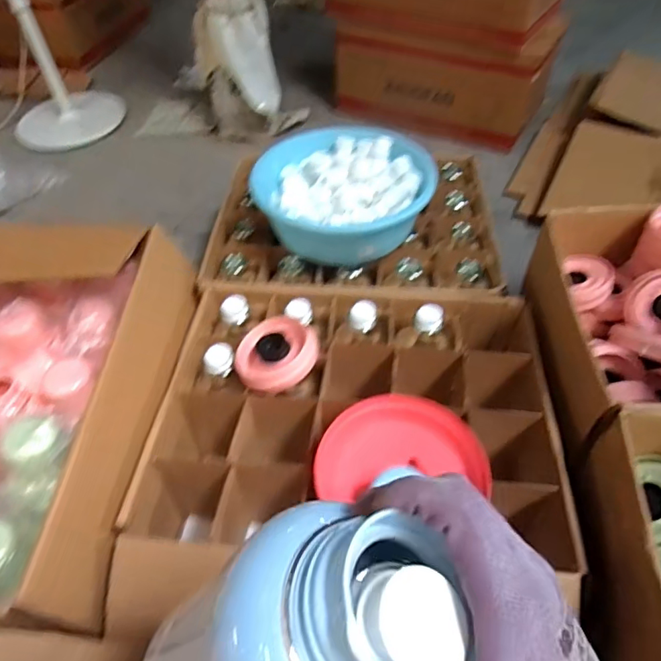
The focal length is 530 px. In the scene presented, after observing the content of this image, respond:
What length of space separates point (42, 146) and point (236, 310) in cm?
132.3

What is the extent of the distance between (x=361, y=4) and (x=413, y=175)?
976mm

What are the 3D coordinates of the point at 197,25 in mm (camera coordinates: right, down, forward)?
(-435, -998, 1690)

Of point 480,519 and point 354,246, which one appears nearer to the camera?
point 480,519

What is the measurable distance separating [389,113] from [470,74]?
1.057ft

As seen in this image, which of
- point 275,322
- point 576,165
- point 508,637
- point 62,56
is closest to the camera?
point 508,637

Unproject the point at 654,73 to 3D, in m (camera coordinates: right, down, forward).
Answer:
(1.182, -0.938, 1.895)

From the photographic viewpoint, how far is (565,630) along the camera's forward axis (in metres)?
0.210

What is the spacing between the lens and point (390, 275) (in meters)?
1.106

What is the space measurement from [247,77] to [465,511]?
1784 millimetres

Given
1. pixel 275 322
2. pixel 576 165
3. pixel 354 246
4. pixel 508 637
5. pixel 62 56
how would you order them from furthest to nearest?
pixel 62 56 → pixel 576 165 → pixel 354 246 → pixel 275 322 → pixel 508 637

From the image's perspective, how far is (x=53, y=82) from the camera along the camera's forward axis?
1914mm

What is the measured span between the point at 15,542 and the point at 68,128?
1.695m

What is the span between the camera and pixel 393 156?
3.748ft

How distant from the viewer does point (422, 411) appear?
75.5 cm

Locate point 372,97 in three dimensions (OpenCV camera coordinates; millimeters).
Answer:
(155, -861, 1921)

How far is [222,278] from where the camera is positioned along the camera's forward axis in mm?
1086

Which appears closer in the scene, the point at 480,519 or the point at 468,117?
the point at 480,519

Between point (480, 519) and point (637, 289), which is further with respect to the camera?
point (637, 289)

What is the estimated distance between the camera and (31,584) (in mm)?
614

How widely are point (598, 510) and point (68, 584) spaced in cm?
70.7

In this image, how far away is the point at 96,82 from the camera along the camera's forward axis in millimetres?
2234

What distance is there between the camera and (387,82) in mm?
1869
